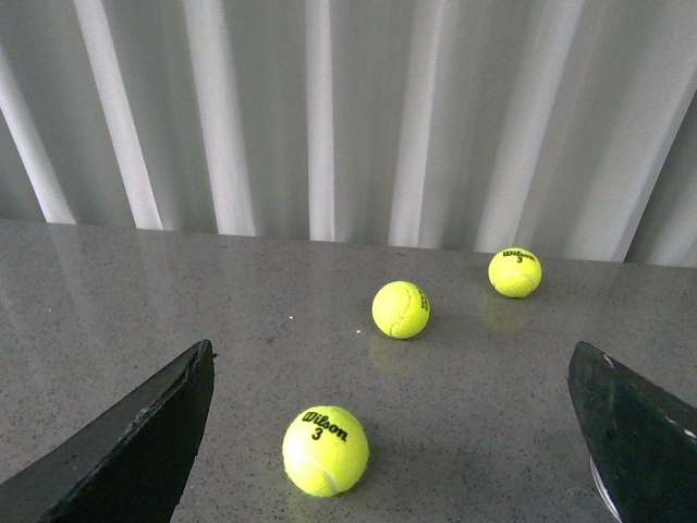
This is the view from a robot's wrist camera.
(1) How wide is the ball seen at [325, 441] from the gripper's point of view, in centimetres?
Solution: ~6.7 centimetres
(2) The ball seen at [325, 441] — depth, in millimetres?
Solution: ~327 millimetres
